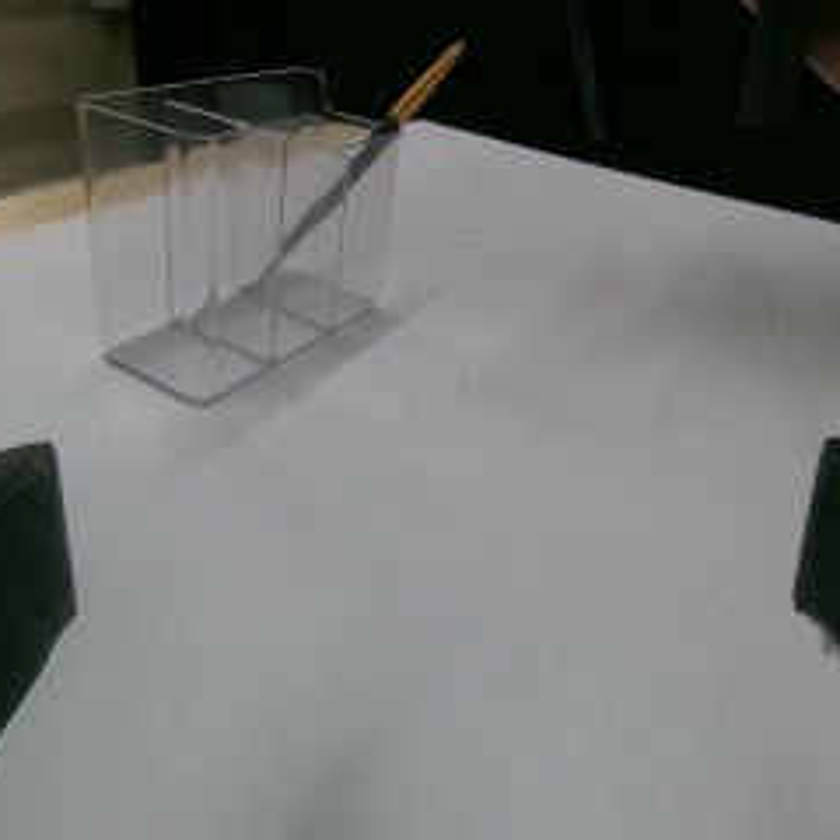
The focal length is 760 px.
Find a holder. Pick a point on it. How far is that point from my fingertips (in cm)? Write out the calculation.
Where the fingertips would meet: pixel (422, 470), depth: about 11.4 cm
Holder: pixel (218, 229), depth: about 25.8 cm
Forward = object depth - fingertip depth = 25.8 - 11.4 = 14.4 cm
Right of the fingertips: about -5.7 cm
Down from the fingertips: about -7.3 cm
Straight-line distance = sqrt(forward^2 + right^2 + down^2) = sqrt(14.4^2 + (-5.7)^2 + (-7.3)^2) = 17.1 cm
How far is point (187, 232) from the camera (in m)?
0.26
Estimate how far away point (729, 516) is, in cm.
26.7
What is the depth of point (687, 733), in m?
0.19
